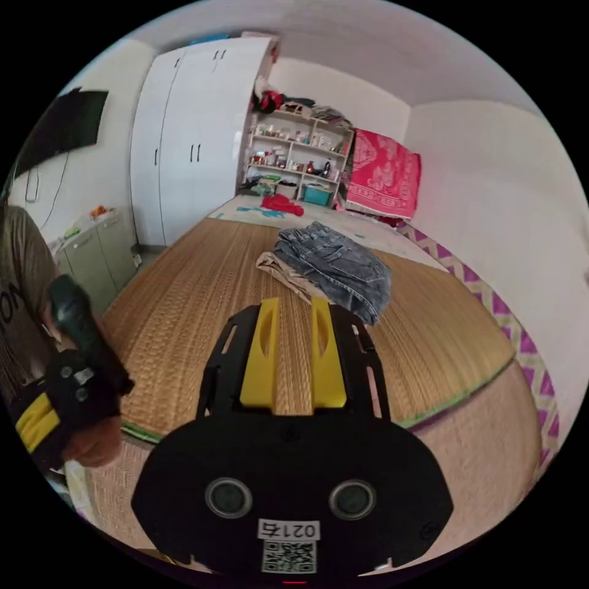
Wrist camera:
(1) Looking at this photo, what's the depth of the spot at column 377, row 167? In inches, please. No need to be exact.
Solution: 61 in.
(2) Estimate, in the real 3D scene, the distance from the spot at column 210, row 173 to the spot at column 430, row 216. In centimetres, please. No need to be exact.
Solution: 240 cm.
